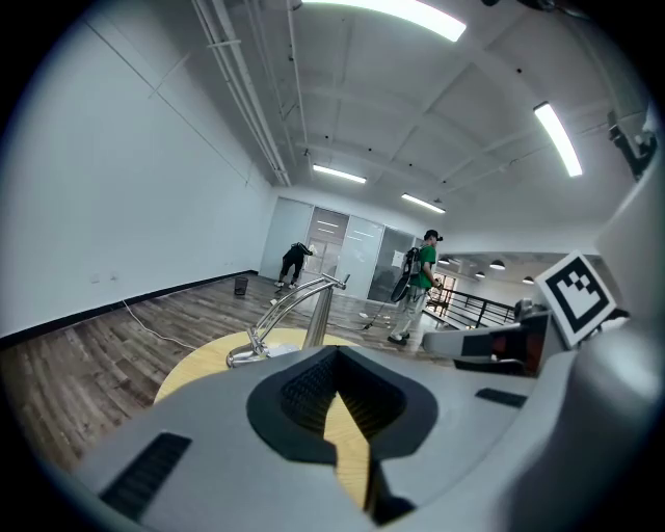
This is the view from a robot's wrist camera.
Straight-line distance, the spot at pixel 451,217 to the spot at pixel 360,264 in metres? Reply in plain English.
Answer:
The estimated distance from the spot at pixel 360,264 to the spot at pixel 451,217 is 3.50 m.
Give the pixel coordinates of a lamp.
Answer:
318,320
